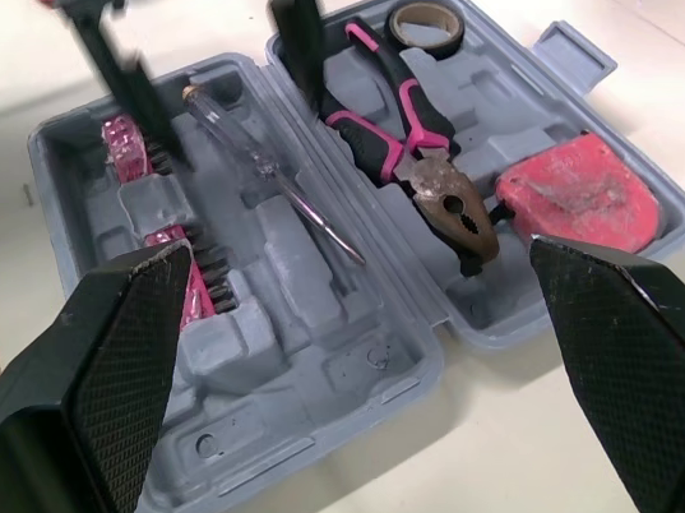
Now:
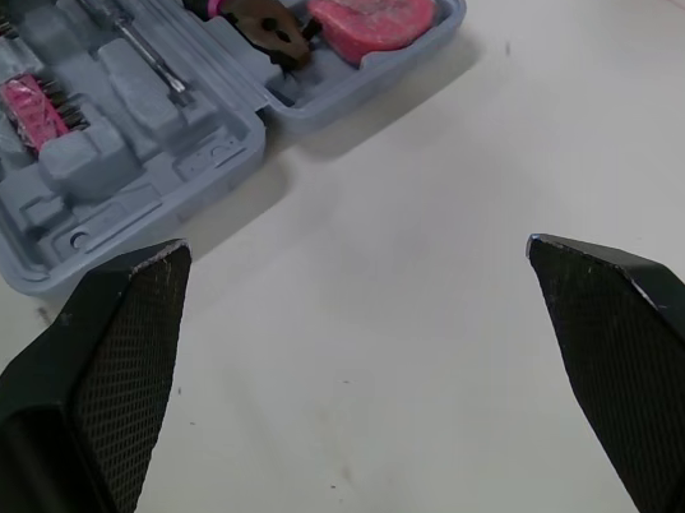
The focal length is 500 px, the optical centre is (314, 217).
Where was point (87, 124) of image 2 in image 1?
[235, 304]
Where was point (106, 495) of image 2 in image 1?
on the gripper
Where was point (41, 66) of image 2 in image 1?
[192, 215]
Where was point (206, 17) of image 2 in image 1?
[378, 182]
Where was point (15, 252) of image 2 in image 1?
hidden
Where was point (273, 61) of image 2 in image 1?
[453, 253]
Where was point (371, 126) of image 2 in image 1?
hidden
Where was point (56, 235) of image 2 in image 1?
[182, 434]
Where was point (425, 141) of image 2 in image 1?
hidden
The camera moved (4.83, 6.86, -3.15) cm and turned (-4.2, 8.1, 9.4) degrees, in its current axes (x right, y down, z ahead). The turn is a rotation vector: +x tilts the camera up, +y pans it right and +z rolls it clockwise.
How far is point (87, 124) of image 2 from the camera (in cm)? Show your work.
Match in image 1: (235, 304)
Lens distortion: small
With the camera's turn undone = (235, 304) rotated by (4.2, -8.1, -9.4) degrees = (175, 287)
Parallax in y = 287 - 124 = 163 px
Pixels from centre = 287 - 217 = 70 px
Depth = (focal length · move down - pixels from centre · move ahead) / parallax = (500 · 6.86 - 70 · (-3.15)) / 163 = (3430 - (-220.5)) / 163 = 3650.5 / 163 = 22.4 cm
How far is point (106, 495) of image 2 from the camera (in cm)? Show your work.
Match in image 1: it moves with the camera, so can't triangulate
Estimated depth ≈ 6.2 cm
